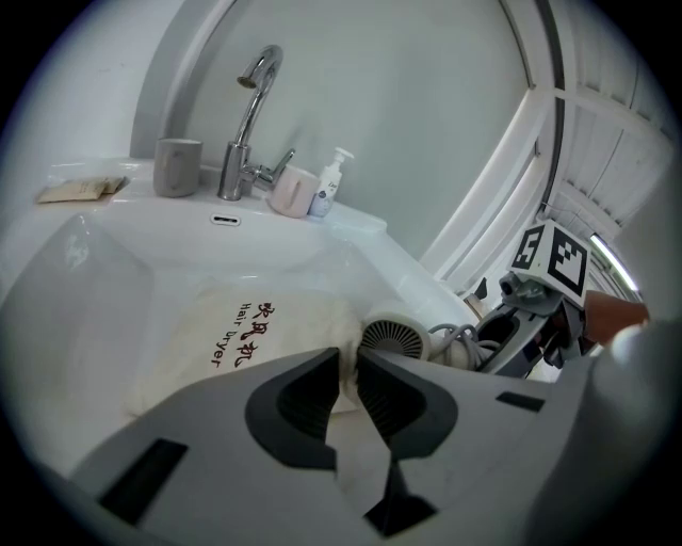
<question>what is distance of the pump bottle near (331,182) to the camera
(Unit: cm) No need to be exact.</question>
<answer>34 centimetres</answer>
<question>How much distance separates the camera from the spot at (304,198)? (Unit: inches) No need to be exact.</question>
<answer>12 inches</answer>
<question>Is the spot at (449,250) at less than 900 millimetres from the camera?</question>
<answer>No</answer>
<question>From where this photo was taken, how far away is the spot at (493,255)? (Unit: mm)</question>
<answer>2029 millimetres</answer>
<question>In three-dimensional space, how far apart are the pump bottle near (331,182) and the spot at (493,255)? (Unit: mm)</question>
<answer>2963 millimetres</answer>
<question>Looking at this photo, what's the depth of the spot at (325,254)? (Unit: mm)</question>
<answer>414 millimetres</answer>
